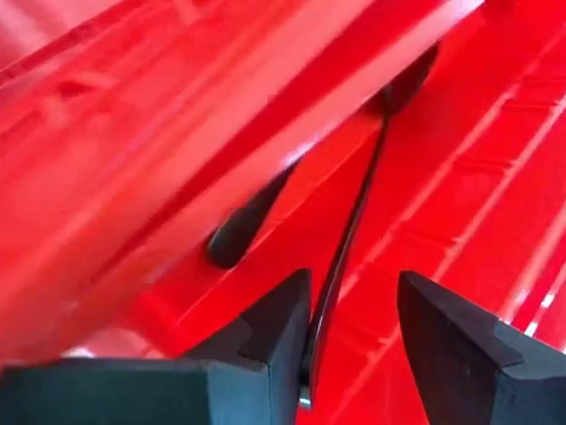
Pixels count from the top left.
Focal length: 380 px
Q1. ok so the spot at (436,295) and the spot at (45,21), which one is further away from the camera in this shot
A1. The spot at (45,21).

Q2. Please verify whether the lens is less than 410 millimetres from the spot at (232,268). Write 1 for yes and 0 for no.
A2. 1

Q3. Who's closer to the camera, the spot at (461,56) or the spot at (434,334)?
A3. The spot at (434,334).

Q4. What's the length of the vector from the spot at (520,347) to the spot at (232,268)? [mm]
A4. 140 millimetres.

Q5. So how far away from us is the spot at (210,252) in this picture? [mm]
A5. 171 millimetres.

